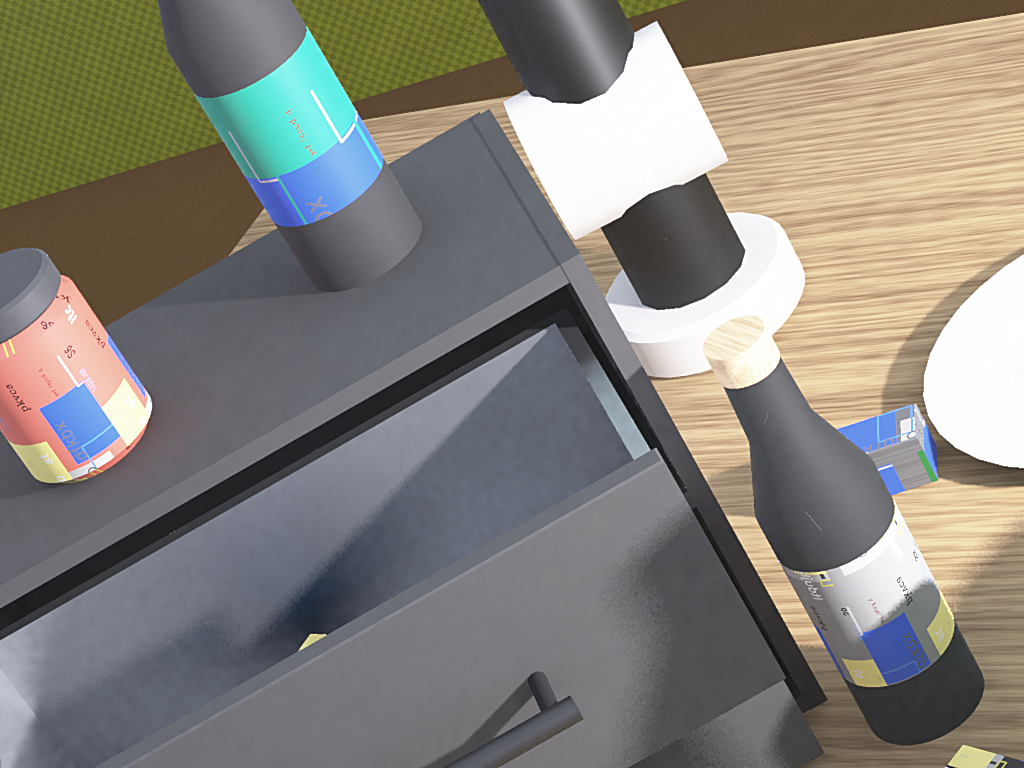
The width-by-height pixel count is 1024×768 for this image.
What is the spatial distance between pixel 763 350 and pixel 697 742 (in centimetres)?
20.4

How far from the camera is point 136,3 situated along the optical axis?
14.436ft

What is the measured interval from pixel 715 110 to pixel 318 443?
0.557 meters

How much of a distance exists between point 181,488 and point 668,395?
0.482m

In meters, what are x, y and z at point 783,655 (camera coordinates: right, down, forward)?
(0.132, 0.132, 1.387)

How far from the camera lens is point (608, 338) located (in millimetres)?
1286

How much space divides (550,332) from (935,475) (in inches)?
11.59

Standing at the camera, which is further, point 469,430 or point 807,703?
point 807,703

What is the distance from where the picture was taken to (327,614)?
1340mm

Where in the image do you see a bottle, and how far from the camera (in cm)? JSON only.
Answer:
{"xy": [846, 549], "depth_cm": 128.6}

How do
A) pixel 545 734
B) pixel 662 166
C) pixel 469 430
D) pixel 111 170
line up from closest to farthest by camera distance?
pixel 545 734 < pixel 469 430 < pixel 662 166 < pixel 111 170

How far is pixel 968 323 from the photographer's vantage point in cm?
157.4

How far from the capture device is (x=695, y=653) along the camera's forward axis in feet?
3.854

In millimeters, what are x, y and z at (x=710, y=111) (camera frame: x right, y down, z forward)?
(135, -185, 1936)

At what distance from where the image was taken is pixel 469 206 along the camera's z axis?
1348mm

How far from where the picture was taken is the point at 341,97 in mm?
1309

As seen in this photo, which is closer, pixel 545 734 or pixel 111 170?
pixel 545 734

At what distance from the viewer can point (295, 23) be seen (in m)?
1.286
